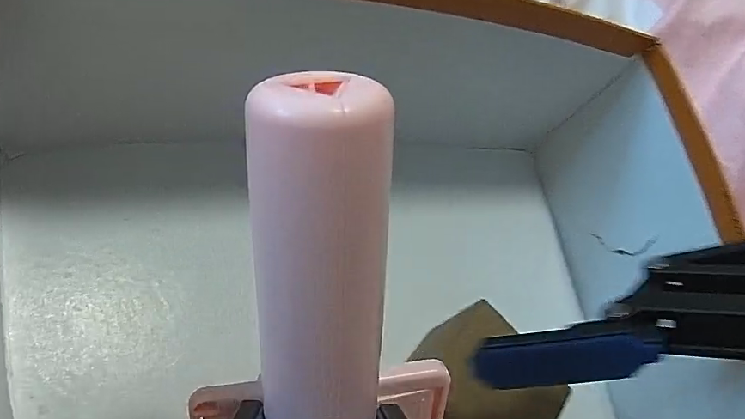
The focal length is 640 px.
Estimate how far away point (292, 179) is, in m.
0.110
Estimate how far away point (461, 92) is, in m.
0.290
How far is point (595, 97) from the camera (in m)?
0.314
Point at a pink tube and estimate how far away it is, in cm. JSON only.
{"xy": [318, 131], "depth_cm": 10.6}
